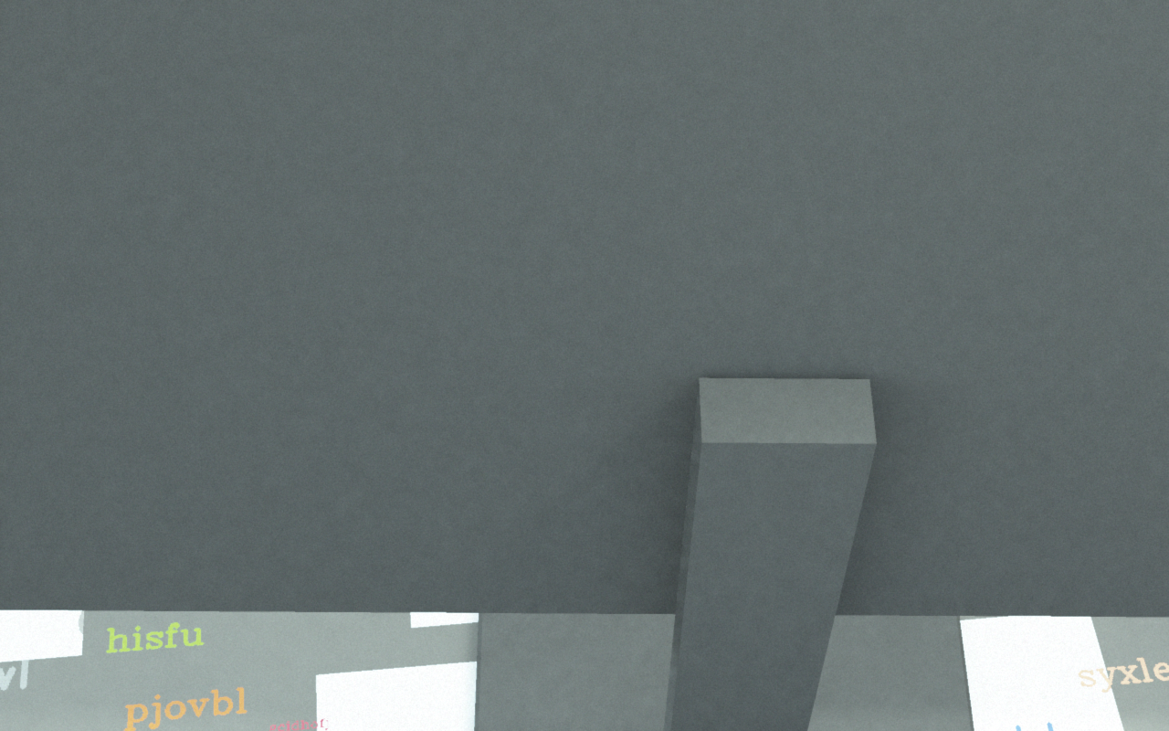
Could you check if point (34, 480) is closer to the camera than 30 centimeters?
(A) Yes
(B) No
B
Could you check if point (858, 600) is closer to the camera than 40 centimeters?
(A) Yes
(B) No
B
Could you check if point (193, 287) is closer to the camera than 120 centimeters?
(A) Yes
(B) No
A
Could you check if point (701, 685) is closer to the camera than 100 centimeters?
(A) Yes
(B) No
A
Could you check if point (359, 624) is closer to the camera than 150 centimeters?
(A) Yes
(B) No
A
